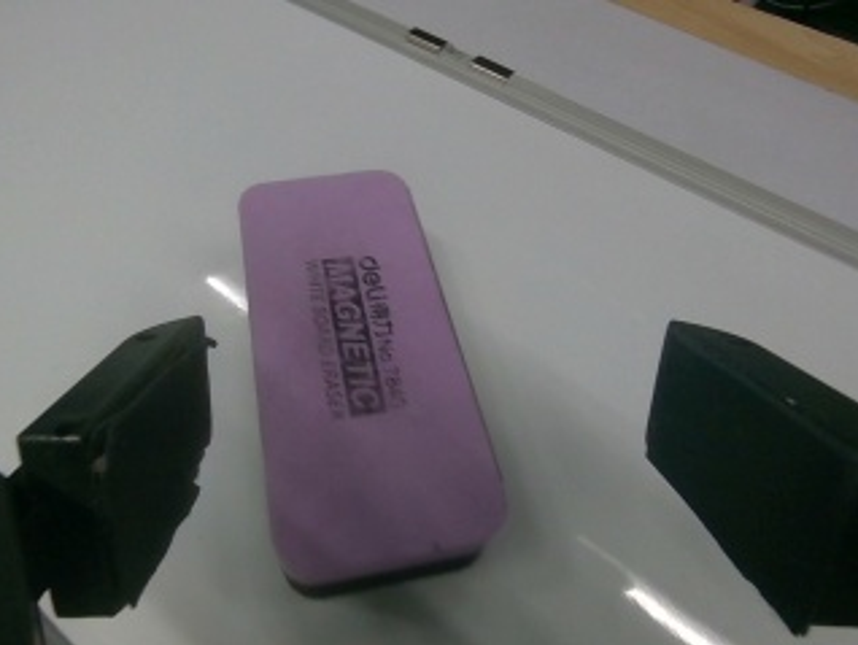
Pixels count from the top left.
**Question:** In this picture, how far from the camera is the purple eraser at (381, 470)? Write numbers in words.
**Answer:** Thirteen centimetres

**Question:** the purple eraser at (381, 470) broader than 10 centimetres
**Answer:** Nope

